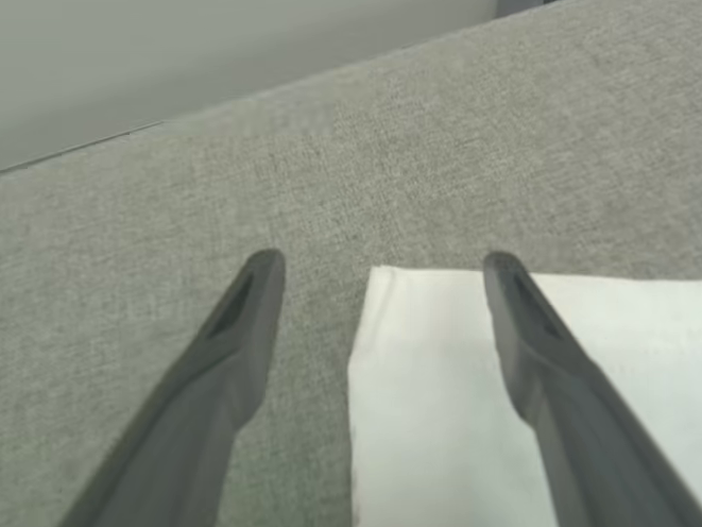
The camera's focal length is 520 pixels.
farthest of point 583,123 and point 640,471 - point 583,123
estimated depth of point 370,451 - 4.6 inches
3D distance between point 285,141 and point 640,471 - 5.2 inches
real distance point 370,451 to point 164,142 - 4.5 inches
point 680,146 depth - 5.2 inches
closer: point 164,142 or point 404,336 - point 404,336
depth of point 285,141 - 6.4 inches
